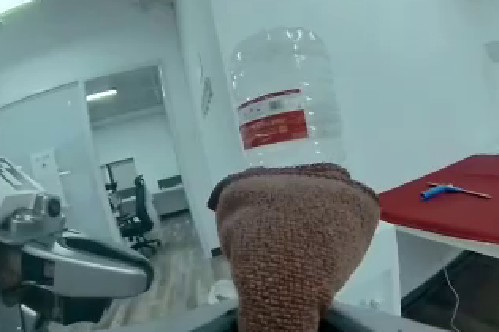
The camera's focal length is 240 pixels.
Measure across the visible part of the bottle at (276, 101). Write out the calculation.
True size ≈ 21.1 cm
Opposite edges: (237, 107), (334, 94)
Size in the image = √((334 - 237)² + (107 - 94)²) = 98 px
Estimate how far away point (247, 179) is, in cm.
9.8
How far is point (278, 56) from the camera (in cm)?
44.4
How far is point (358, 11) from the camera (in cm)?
101.8
